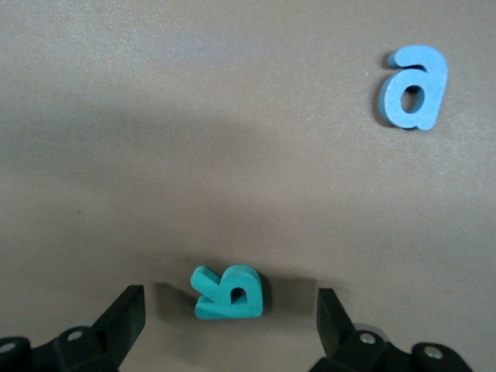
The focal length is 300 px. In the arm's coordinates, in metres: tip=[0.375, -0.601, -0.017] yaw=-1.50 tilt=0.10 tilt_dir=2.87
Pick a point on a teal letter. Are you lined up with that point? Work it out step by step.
Teal letter: pixel (230, 291)
Going straight down, the gripper lands at: (231, 302)
Gap right in the image ≈ 0.002 m
Gap up in the image ≈ 0.017 m
Image right, in the arm's axes = (cos(yaw), sin(yaw)) = (cos(-1.50), sin(-1.50)) = (0.071, -0.997)
Image up, in the arm's axes = (-sin(yaw), cos(yaw)) = (0.997, 0.071)
Move = gap right × image right + gap up × image up = 0.002 × (0.071, -0.997) + 0.017 × (0.997, 0.071) = (0.017, -0.001) m
New position = tip + move = (0.375, -0.601) + (0.017, -0.001) = (0.392, -0.602) m
Distance to move = √(0.017² + (-0.001)²) = 0.017 m
Lined up (within 0.02 m)? 0.017 < 0.02, so yes
